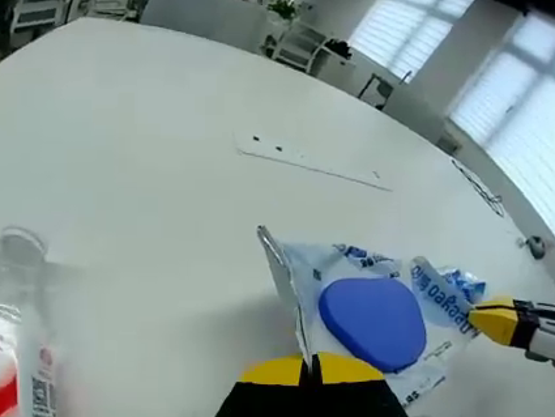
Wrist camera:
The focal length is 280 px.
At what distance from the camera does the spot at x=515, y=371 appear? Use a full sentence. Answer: The image puts the spot at x=515, y=371 at a depth of 24.4 cm.
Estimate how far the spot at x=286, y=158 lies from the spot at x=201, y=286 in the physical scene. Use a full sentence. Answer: As the crow flies, the spot at x=201, y=286 to the spot at x=286, y=158 is 22.2 cm.
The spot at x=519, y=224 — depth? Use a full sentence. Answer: Along the camera's viewing axis, the spot at x=519, y=224 is 161.2 cm out.
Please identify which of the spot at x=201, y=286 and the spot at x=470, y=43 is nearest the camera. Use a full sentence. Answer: Of the spot at x=201, y=286 and the spot at x=470, y=43, the shallower in depth is the spot at x=201, y=286.
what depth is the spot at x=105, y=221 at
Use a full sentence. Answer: The range from the camera to the spot at x=105, y=221 is 17.3 cm.
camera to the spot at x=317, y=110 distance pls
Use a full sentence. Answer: From the look of it, the spot at x=317, y=110 is 58.6 cm from the camera.
